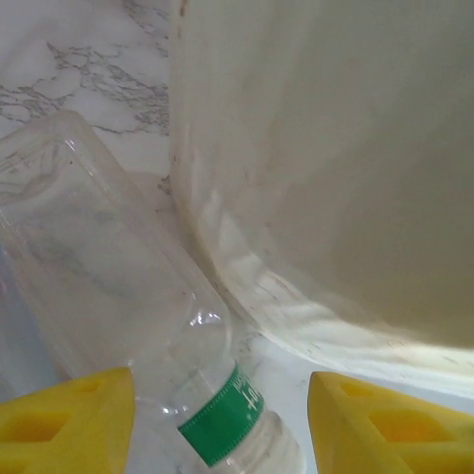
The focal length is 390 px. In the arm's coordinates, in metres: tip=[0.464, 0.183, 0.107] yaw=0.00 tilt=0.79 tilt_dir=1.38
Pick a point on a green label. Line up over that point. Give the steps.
Green label: at (225, 420)
Going straight down, the gripper lands at: (187, 385)
Gap right in the image ≈ 0.011 m
Gap up in the image ≈ -0.012 m
Image right, in the arm's axes = (cos(yaw), sin(yaw)) = (cos(0.00), sin(0.00)) = (1.000, 0.000)
Image up, in the arm's axes = (-sin(yaw), cos(yaw)) = (0.000, 1.000)
Move = gap right · image right + gap up · image up = 0.011 · (1.000, 0.000) + (-0.012) · (0.000, 1.000) = (0.011, -0.012) m
Target = tip + move = (0.464, 0.183) + (0.011, -0.012) = (0.475, 0.171) m
Distance to move = √(0.011² + (-0.012)²) = 0.016 m
Already lined up (within 0.02 m)? 0.016 < 0.02, so yes
